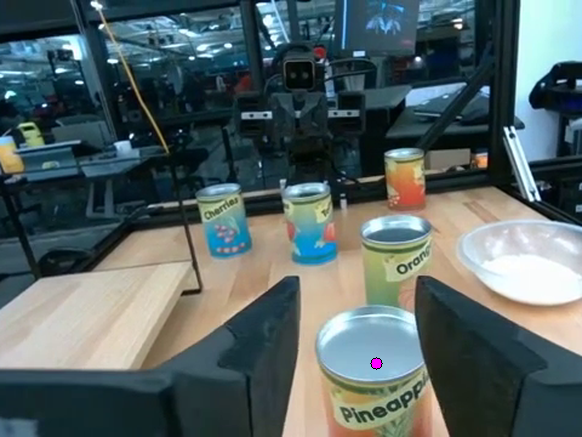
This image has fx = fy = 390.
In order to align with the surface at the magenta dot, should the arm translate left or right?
right
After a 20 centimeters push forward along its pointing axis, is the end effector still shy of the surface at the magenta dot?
no
